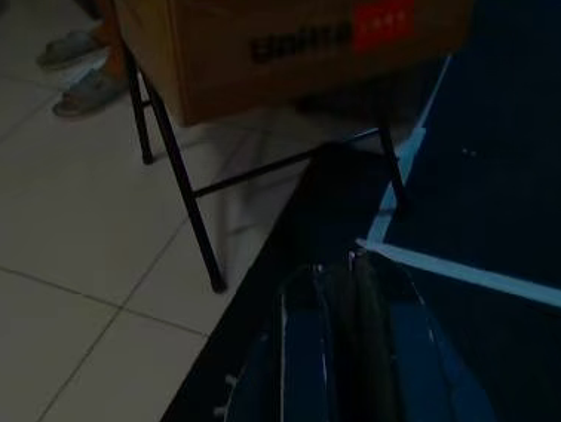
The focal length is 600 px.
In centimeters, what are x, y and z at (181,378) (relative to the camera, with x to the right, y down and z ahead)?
(-15.2, 25.8, 95.4)

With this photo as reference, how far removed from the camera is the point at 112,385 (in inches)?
37.49

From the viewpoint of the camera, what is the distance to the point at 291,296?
88mm

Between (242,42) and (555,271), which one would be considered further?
(555,271)

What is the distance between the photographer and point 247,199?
1230 mm

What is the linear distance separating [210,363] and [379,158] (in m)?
0.585

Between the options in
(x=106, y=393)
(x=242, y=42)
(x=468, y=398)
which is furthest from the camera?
(x=106, y=393)

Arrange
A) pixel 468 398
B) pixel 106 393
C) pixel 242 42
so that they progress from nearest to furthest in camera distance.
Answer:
pixel 468 398 < pixel 242 42 < pixel 106 393

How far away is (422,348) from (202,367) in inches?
36.46

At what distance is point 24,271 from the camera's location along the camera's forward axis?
112.7 centimetres

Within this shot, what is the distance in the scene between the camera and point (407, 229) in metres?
1.148

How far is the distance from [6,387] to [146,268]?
0.959 ft

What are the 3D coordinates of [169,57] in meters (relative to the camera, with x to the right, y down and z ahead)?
(-0.129, -0.180, 0.710)

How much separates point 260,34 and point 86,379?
23.55 inches

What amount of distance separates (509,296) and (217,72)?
0.631 meters

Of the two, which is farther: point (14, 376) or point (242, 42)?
point (14, 376)

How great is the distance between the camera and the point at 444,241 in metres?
1.122

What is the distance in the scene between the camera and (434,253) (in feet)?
3.625

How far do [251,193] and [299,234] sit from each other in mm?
149

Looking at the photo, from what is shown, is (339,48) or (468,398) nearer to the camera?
(468,398)

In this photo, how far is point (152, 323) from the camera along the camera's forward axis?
1031mm

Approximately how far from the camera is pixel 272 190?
1.245 metres

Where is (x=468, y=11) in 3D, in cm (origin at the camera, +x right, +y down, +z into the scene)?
(26.6, -28.4, 84.6)
